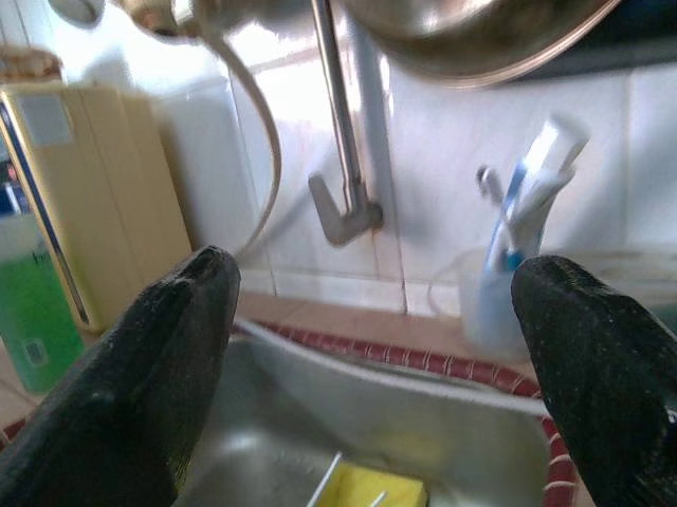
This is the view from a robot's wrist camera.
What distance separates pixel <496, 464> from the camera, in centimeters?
~31.2 cm
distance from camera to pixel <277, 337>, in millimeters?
~447 mm
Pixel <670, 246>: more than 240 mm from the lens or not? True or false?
True
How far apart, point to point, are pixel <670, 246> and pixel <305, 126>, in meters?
~0.340 m
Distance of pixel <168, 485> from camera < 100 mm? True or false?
True
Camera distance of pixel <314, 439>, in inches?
~17.9 in
